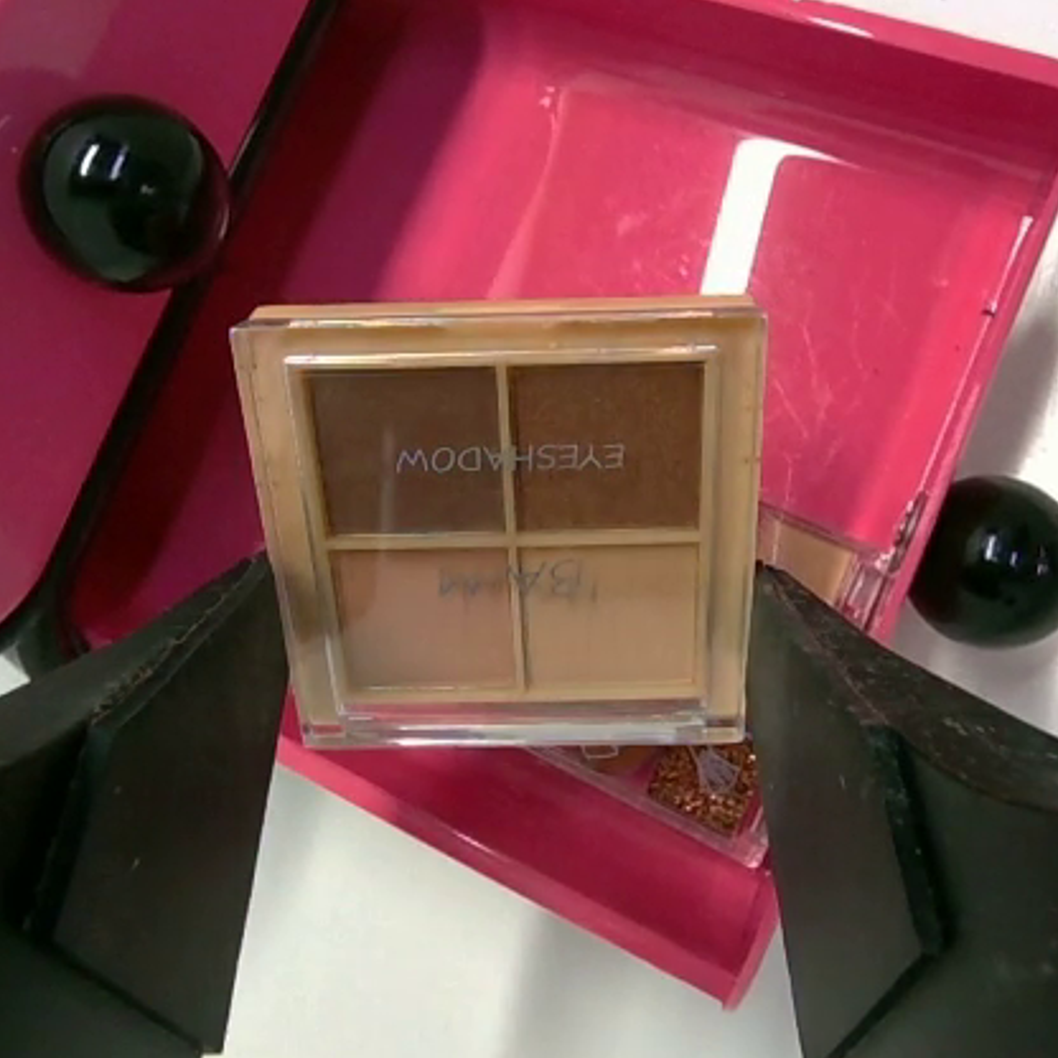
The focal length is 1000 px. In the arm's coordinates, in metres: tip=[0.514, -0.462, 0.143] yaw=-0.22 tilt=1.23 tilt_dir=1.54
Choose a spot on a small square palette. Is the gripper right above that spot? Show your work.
Small square palette: at (504, 487)
Going straight down, the gripper lands at: (523, 585)
Error right in the picture ≈ 0.009 m
Error up in the picture ≈ 0.008 m
Picture right, in the arm's axes = (cos(yaw), sin(yaw)) = (cos(-0.22), sin(-0.22)) = (0.976, -0.218)
Picture up, in the arm's axes = (-sin(yaw), cos(yaw)) = (0.218, 0.976)
Move = error right × picture right + error up × picture up = 0.009 × (0.976, -0.218) + 0.008 × (0.218, 0.976) = (0.011, 0.006) m
Target = tip + move = (0.514, -0.462) + (0.011, 0.006) = (0.525, -0.456) m
Length of the move = √(0.011² + 0.006²) = 0.013 m
Lined up (within 0.02 m)? 0.013 < 0.02, so yes
